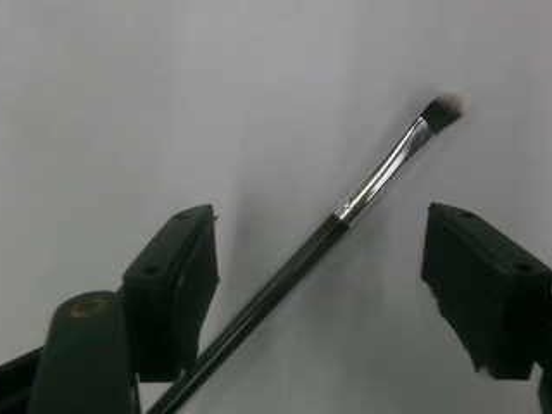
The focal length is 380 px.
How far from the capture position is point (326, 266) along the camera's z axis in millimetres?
123

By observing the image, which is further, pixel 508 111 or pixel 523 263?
pixel 508 111

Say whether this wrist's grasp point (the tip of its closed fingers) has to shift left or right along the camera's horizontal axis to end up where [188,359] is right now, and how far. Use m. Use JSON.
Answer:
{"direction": "left", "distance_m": 0.030}

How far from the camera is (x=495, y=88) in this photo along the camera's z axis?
0.389 feet

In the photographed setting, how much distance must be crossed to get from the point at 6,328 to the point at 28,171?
5.6 cm

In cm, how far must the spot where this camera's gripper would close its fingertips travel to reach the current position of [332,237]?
1.0

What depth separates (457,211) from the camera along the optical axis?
91 mm

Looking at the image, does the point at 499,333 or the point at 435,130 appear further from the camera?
the point at 435,130

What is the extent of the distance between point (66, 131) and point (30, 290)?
5.7 cm

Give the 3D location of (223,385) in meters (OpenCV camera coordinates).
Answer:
(-0.018, 0.060, 0.126)

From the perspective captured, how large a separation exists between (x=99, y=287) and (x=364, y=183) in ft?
0.32

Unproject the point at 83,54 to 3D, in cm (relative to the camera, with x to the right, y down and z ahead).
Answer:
(-6.7, -5.3, 13.1)

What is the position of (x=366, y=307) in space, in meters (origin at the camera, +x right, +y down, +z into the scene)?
(0.030, 0.033, 0.122)

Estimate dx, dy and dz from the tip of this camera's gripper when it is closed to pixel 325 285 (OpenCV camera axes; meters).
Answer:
(0.004, 0.019, 0.010)

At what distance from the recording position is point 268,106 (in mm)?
125

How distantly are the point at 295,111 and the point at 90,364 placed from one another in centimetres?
9.5

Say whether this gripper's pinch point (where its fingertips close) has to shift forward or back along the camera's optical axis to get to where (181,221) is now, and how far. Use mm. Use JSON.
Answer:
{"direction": "back", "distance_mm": 25}

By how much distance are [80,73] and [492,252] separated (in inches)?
5.37

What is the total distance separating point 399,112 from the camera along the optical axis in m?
0.12

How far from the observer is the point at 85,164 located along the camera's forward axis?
130 millimetres

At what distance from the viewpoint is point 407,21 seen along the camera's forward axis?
121 millimetres

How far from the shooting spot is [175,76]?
0.419 feet

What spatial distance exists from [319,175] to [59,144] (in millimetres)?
91

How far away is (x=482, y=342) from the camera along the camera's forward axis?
0.237ft

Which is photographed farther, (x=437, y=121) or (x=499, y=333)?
(x=437, y=121)
